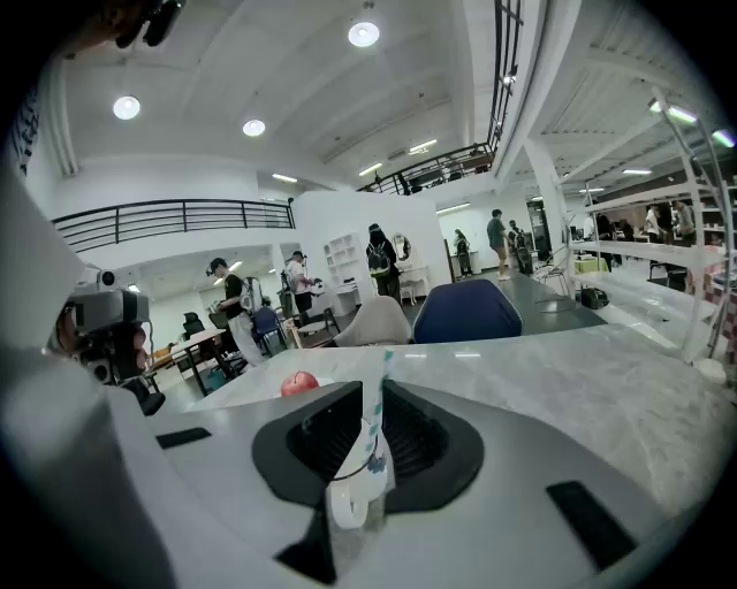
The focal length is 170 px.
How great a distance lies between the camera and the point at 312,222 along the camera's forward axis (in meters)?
4.587

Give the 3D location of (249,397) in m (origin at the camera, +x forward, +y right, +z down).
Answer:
(0.391, -0.341, 0.288)

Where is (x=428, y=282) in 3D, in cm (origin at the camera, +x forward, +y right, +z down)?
(356.9, 124.8, -28.5)

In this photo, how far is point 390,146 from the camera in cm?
591.2

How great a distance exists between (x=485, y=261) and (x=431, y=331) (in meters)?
5.615

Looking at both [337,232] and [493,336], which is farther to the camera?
[337,232]

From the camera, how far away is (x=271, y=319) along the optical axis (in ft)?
9.528

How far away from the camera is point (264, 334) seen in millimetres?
2567

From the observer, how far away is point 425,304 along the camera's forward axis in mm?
751

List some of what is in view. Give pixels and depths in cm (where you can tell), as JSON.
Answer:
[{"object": "apple", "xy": [298, 383], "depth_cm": 31.3}, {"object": "cup", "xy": [349, 506]}, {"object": "teal-and-white striped straw", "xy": [374, 415]}]

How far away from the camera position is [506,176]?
277.4 cm

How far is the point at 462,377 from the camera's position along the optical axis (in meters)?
0.305

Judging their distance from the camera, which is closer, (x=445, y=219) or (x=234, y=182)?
(x=234, y=182)

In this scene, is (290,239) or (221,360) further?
(290,239)

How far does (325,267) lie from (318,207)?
1686 mm

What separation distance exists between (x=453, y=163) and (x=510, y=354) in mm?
5720

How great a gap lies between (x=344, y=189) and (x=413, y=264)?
606.3 cm

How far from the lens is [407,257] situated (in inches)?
143.61
